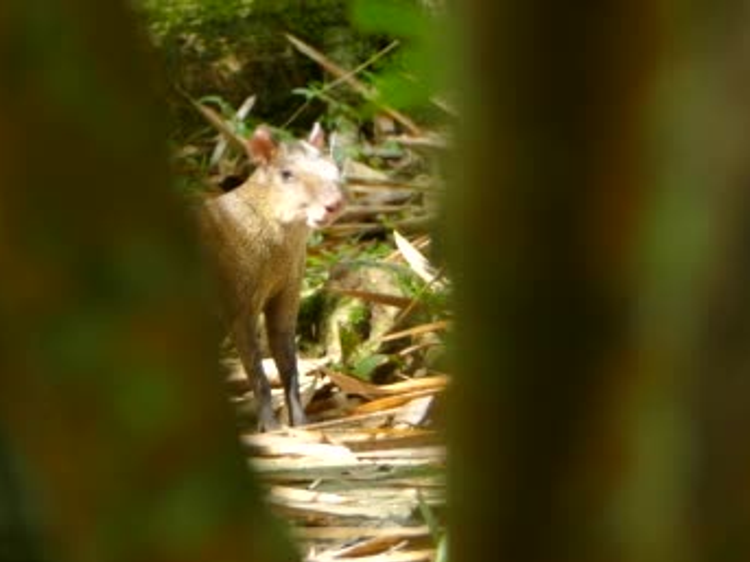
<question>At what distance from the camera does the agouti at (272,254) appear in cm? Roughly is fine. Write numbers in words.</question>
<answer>Four hundred eighty-seven centimetres.</answer>
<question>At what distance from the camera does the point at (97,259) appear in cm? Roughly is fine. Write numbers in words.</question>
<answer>Two hundred seven centimetres.</answer>
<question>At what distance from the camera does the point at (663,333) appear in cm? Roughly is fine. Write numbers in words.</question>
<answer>One hundred ninety-eight centimetres.</answer>
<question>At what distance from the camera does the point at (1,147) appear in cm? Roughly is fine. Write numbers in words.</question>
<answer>Two hundred seven centimetres.</answer>
